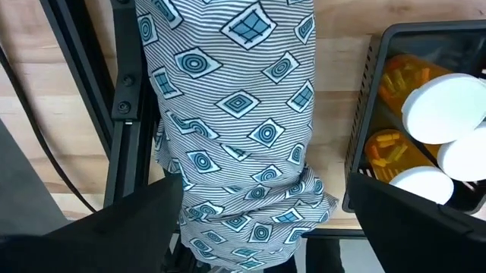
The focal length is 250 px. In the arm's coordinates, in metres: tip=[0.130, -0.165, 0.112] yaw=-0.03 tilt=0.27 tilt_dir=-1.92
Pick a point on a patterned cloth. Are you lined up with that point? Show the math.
Patterned cloth: pixel (243, 114)
Where the gripper would land: (268, 136)
Offset right in the image ~ -0.014 m
Offset up in the image ~ 0.015 m
Image right, in the arm's axes = (cos(yaw), sin(yaw)) = (cos(-0.03), sin(-0.03)) = (1.000, -0.030)
Image up, in the arm's axes = (-sin(yaw), cos(yaw)) = (0.030, 1.000)
Move = offset right * image right + offset up * image up = -0.014 * (1.000, -0.030) + 0.015 * (0.030, 1.000) = (-0.014, 0.015) m
Goal = tip + move = (0.130, -0.165) + (-0.014, 0.015) = (0.116, -0.150) m
Distance to move = sqrt((-0.014)**2 + 0.015**2) = 0.021 m
Lined up (within 0.02 m)? 0.021 >= 0.02, so no
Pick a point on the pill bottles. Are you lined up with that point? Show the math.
Pill bottles: pixel (440, 114)
Where the gripper would land: (268, 136)
Offset right in the image ~ 0.099 m
Offset up in the image ~ 0.009 m
Image right, in the arm's axes = (cos(yaw), sin(yaw)) = (cos(-0.03), sin(-0.03)) = (1.000, -0.030)
Image up, in the arm's axes = (-sin(yaw), cos(yaw)) = (0.030, 1.000)
Move = offset right * image right + offset up * image up = 0.099 * (1.000, -0.030) + 0.009 * (0.030, 1.000) = (0.099, 0.006) m
Goal = tip + move = (0.130, -0.165) + (0.099, 0.006) = (0.229, -0.159) m
Distance to move = sqrt(0.099**2 + 0.006**2) = 0.099 m
Lined up (within 0.02 m)? 0.099 >= 0.02, so no
